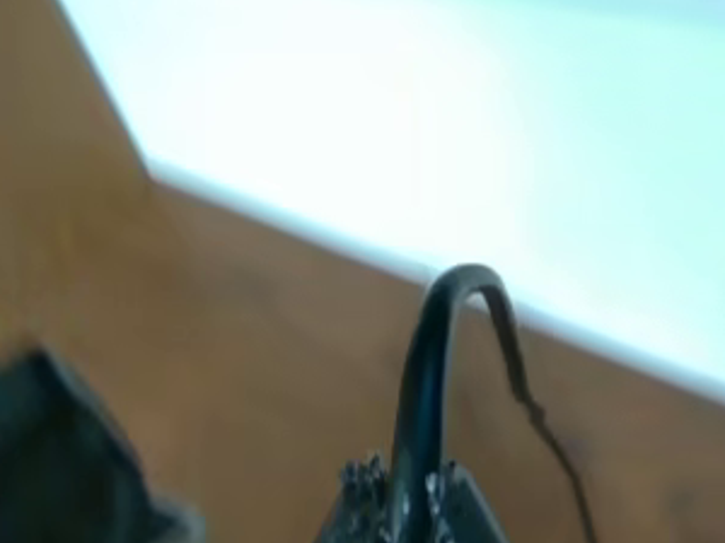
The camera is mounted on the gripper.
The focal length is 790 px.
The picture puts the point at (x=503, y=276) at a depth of 74.9 cm.
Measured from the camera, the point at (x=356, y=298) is 85.2 cm away.
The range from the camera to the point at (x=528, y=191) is 64.3 cm.
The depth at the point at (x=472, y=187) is 68.6 cm.
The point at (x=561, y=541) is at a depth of 61.1 cm.
